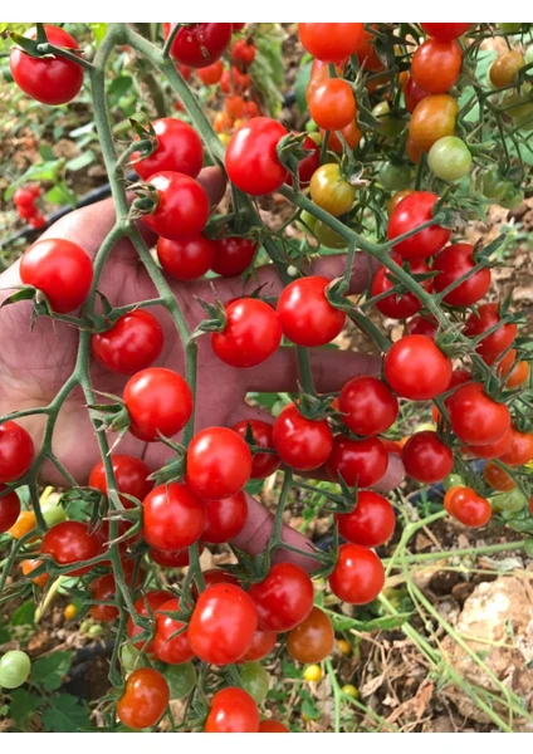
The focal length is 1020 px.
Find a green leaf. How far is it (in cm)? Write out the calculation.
Location: (65, 715)
Edge pixels: (43, 713), (89, 719)
Size in the image = √((89 - 43)² + (719 - 713)²) = 46 px
Physical size ≈ 2.6 cm
Depth = focal length · physical size / size in the image = 1020 · 2.6 / 46 = 57.7 cm
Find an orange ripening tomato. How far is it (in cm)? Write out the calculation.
Location: (433, 120)
Edge pixels: (415, 143), (450, 97)
Size in the image = √((450 - 415)² + (143 - 97)²) = 58 px
Physical size ≈ 2.3 cm
Depth = focal length · physical size / size in the image = 1020 · 2.3 / 58 = 40.4 cm
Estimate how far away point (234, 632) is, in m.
0.357
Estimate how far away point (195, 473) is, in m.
0.357
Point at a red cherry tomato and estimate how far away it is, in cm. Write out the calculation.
Location: (48, 69)
Edge pixels: (29, 29), (64, 103)
Size in the image = √((64 - 29)² + (103 - 29)²) = 82 px
Physical size ≈ 3.2 cm
Depth = focal length · physical size / size in the image = 1020 · 3.2 / 82 = 39.8 cm
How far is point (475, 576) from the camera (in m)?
0.608
